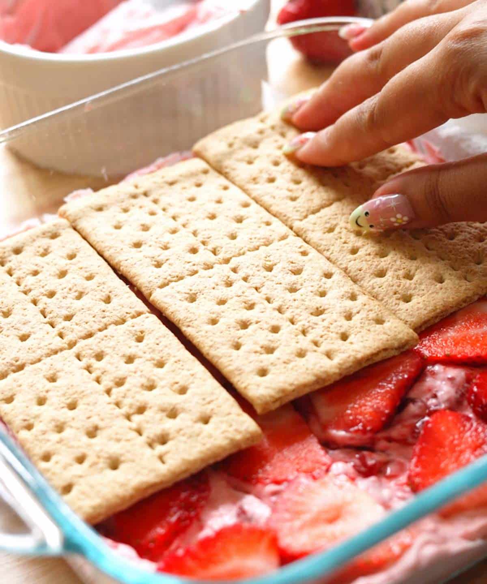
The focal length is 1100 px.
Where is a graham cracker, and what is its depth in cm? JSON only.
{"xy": [238, 282], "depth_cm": 37.1}
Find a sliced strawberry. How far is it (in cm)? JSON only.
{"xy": [226, 555], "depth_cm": 30.5}
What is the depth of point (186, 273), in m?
0.38
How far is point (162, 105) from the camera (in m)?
0.45
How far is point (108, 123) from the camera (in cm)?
43.6
